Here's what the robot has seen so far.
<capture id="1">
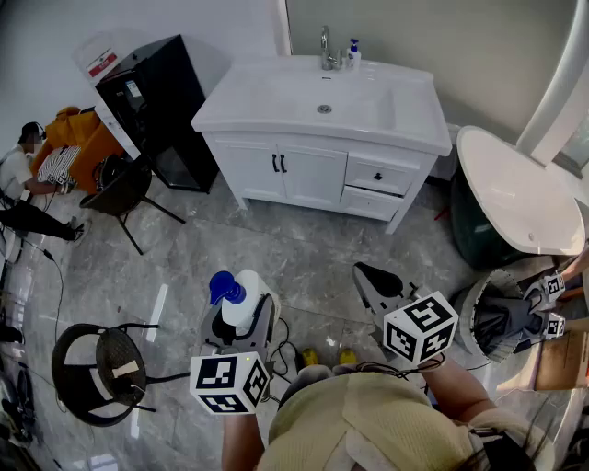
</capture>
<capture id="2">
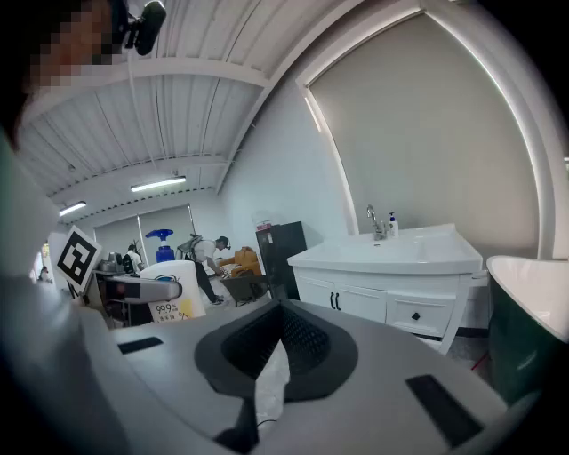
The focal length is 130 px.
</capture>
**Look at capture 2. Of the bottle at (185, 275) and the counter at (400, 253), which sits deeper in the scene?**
The counter.

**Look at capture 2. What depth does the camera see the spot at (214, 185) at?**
Approx. 3.55 meters.

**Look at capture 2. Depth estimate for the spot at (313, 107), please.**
Approx. 1.08 meters.

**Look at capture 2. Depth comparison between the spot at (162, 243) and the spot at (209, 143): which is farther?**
The spot at (209, 143).

